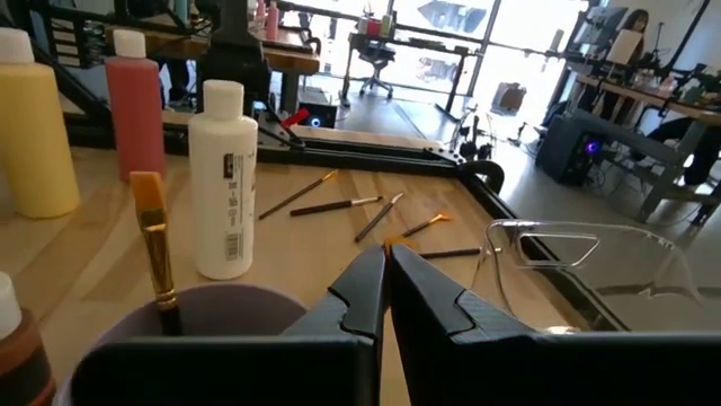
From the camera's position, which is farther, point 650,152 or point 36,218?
point 650,152

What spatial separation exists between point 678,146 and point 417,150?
2.816m

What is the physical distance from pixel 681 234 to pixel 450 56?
2929mm

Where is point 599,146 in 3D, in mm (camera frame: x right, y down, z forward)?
(1996, -439, 2976)

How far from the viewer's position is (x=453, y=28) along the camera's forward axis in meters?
4.279

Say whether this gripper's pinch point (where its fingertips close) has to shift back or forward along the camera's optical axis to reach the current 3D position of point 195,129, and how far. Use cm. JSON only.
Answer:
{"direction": "forward", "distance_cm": 14.6}

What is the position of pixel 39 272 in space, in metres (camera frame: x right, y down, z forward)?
(-0.253, 0.058, 0.287)

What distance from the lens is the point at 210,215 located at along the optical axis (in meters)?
0.283

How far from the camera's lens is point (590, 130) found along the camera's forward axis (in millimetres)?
2905

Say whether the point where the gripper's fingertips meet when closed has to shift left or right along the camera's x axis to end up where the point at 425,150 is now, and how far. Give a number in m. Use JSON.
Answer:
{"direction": "right", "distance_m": 0.108}

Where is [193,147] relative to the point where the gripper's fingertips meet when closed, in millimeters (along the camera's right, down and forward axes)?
(-129, -56, 152)

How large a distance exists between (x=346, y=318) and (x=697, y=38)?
4557 mm

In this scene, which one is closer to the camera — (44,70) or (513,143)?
(44,70)

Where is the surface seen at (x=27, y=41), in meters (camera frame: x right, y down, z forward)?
(-0.269, -0.129, 0.294)

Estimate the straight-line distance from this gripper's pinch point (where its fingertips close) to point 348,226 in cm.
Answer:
31.7

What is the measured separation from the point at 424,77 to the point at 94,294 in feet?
15.226

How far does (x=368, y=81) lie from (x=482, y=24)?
149.7 cm

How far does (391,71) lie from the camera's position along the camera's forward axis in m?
4.458

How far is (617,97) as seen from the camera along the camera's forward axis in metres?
3.087

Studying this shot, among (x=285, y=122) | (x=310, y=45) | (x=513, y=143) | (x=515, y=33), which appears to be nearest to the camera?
(x=285, y=122)

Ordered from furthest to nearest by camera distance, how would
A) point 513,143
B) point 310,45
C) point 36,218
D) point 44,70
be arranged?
point 513,143 > point 310,45 > point 36,218 > point 44,70

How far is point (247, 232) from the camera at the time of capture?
0.306 metres

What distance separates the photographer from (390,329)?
29.8cm

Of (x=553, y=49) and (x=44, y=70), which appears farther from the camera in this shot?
(x=553, y=49)

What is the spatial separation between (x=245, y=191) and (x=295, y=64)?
124.0 cm

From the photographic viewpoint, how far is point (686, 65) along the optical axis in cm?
321.7

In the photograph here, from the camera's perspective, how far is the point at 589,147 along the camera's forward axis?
2.973 m
